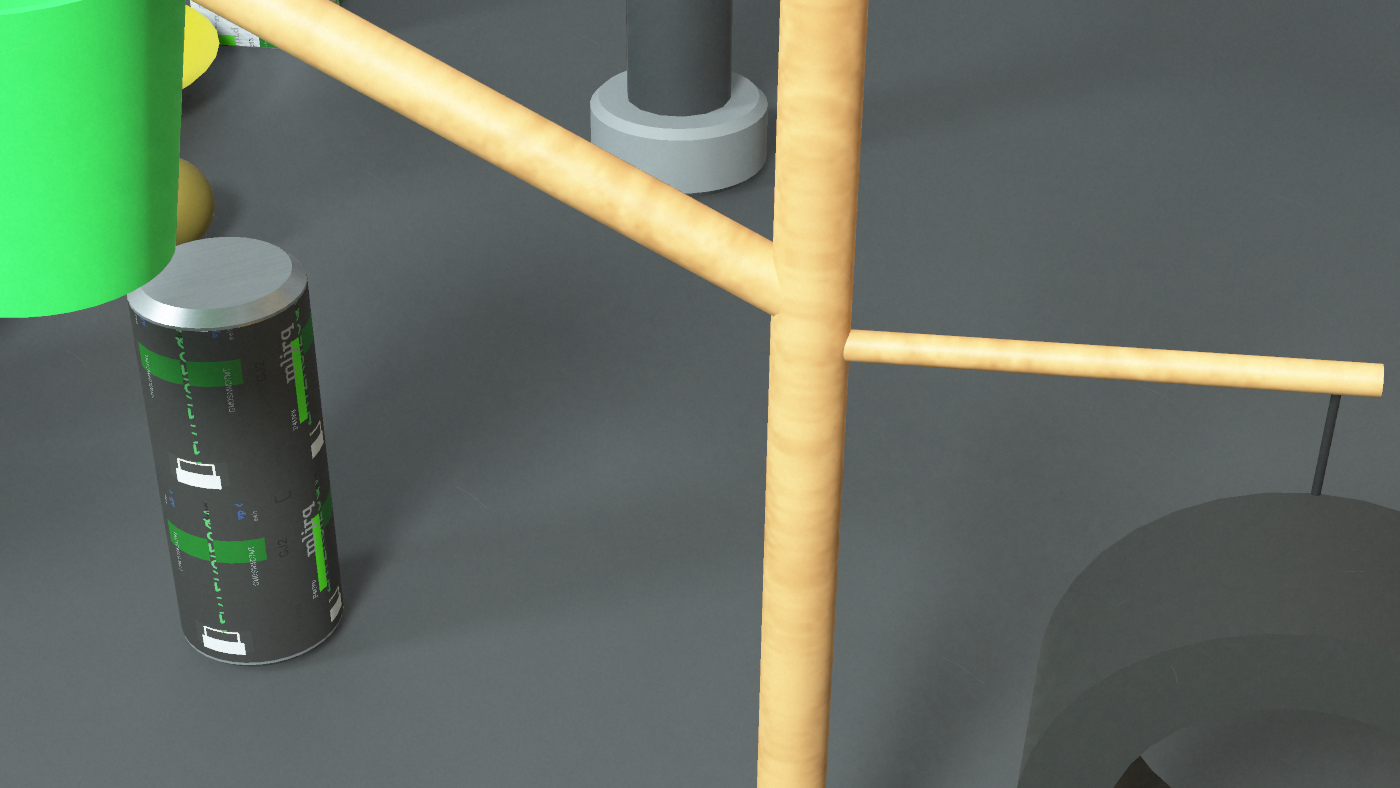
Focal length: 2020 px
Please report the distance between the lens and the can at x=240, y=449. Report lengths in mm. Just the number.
609
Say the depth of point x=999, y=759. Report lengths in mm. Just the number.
624
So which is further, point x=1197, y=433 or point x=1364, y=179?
point x=1364, y=179
